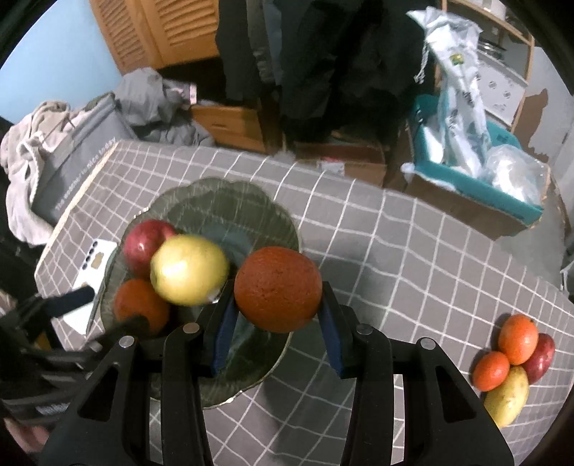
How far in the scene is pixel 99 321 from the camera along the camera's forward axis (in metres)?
0.221

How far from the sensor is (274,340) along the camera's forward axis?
0.170 metres

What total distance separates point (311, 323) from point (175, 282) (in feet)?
0.413

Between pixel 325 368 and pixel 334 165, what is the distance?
0.522 m

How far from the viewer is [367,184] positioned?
0.248 metres

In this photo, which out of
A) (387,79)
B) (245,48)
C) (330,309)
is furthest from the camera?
(245,48)

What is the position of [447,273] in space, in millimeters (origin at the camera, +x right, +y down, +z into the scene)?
(187, 46, 188)

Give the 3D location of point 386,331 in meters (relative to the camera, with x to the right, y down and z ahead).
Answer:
(0.098, 0.089, 0.167)

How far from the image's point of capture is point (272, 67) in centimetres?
38.4

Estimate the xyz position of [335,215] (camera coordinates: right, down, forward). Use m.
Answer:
(0.064, -0.018, 0.239)

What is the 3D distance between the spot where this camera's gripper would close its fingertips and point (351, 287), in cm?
9.3

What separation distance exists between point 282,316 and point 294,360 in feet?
0.350

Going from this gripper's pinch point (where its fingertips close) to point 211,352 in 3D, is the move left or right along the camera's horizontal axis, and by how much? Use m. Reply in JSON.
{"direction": "left", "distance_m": 0.024}

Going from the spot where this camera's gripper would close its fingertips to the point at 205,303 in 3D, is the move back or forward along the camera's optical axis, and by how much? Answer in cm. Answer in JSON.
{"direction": "forward", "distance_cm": 7.1}

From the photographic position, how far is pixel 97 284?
0.804 ft

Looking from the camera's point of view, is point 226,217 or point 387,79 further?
point 387,79

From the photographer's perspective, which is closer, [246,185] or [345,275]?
[345,275]

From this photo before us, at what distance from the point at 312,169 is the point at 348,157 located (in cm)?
39.6

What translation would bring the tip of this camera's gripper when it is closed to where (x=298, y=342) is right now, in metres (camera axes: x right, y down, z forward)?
(0.017, 0.061, 0.048)

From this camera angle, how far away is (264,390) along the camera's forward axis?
160 millimetres

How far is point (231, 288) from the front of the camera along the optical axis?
0.349 feet

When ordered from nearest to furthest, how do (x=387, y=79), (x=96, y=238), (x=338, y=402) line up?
1. (x=338, y=402)
2. (x=96, y=238)
3. (x=387, y=79)

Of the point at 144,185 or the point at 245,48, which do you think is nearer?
the point at 144,185

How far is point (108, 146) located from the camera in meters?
0.397

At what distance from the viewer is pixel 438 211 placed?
0.211m

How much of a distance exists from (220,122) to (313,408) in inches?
34.12
